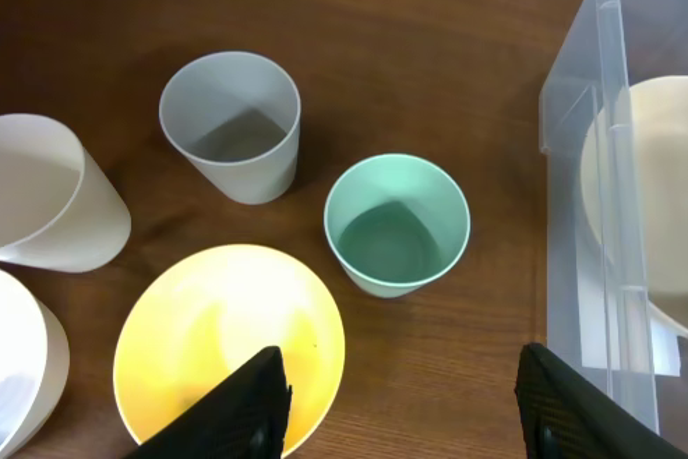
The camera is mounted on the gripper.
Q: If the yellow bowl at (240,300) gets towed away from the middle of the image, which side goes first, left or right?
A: Left.
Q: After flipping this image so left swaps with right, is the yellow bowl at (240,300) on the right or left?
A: Right.
